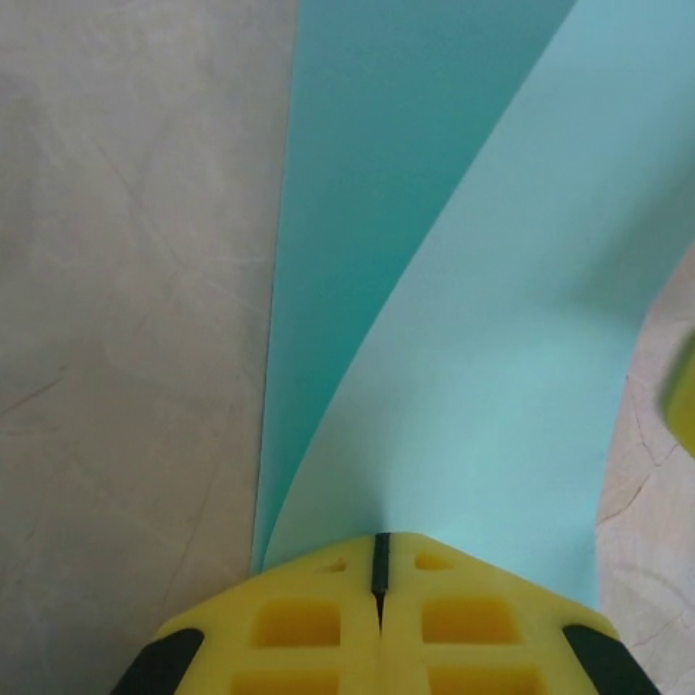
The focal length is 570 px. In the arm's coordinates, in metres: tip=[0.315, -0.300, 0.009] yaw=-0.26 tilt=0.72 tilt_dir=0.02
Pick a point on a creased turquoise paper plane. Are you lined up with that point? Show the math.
Creased turquoise paper plane: pixel (464, 430)
Spot straight below the gripper: (378, 564)
Gap right in the image ≈ 0.013 m
Gap up in the image ≈ 0.022 m
Image right, in the arm's axes = (cos(yaw), sin(yaw)) = (cos(-0.26), sin(-0.26)) = (0.966, -0.257)
Image up, in the arm's axes = (-sin(yaw), cos(yaw)) = (0.257, 0.966)
Move = gap right * image right + gap up * image up = 0.013 * (0.966, -0.257) + 0.022 * (0.257, 0.966) = (0.018, 0.018) m
Target = tip + move = (0.315, -0.300) + (0.018, 0.018) = (0.333, -0.282) m
Length of the move = sqrt(0.018^2 + 0.018^2) = 0.025 m
Lined up (within 0.02 m)? 0.025 >= 0.02, so no
